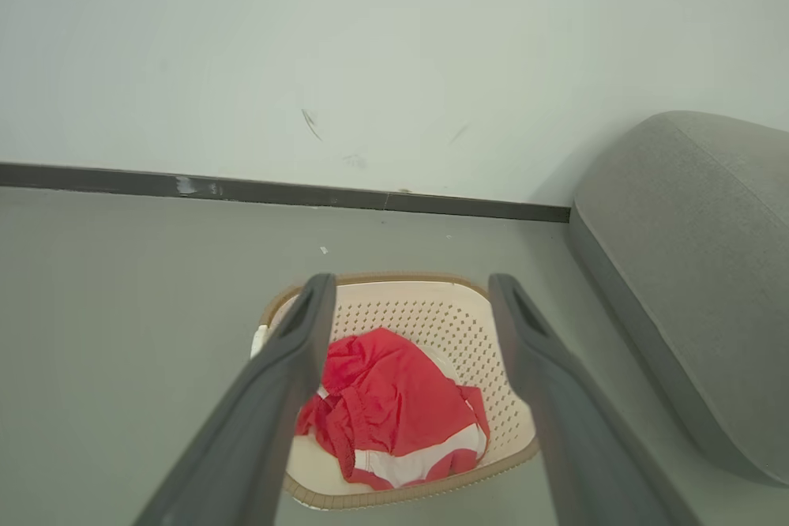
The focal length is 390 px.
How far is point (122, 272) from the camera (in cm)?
52.6
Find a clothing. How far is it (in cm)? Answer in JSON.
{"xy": [397, 422], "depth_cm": 44.1}
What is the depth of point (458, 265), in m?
0.708
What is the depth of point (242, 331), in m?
0.516
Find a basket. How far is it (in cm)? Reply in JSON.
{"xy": [429, 306], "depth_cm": 50.1}
